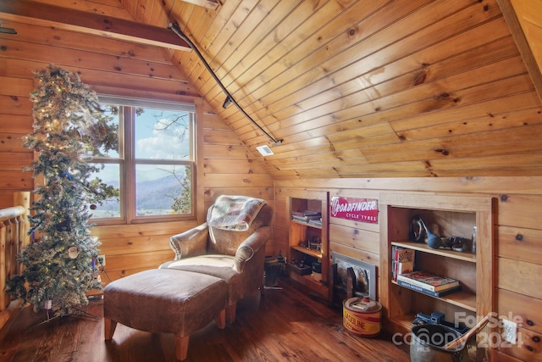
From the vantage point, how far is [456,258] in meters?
2.13

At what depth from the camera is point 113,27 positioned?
8.59ft

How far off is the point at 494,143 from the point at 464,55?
20.5 inches

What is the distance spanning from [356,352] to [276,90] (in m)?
1.95

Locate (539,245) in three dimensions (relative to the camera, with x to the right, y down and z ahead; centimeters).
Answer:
(134, 32, 156)

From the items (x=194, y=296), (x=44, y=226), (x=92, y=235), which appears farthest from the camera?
(x=92, y=235)

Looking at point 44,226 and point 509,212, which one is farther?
point 44,226

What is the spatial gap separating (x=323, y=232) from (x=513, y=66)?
2134 mm

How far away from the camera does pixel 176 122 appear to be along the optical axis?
357 centimetres

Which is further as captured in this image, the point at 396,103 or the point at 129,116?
the point at 129,116

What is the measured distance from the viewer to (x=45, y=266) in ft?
8.11

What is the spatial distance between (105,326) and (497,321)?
8.21 ft

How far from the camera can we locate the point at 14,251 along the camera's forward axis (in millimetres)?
2615

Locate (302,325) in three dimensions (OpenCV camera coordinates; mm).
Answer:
(249, 1138, 2463)

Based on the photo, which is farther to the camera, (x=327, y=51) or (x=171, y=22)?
(x=171, y=22)

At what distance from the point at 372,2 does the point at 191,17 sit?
1.56 m

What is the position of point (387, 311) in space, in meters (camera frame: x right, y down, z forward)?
(0.88, 0.99, 2.38)

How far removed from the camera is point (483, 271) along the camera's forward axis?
5.80 ft

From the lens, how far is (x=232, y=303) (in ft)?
7.94

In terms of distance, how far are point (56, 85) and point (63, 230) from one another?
3.83 ft

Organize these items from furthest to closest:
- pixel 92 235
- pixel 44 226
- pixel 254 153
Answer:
1. pixel 254 153
2. pixel 92 235
3. pixel 44 226

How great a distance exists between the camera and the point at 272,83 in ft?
7.90

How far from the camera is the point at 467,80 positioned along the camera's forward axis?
142cm
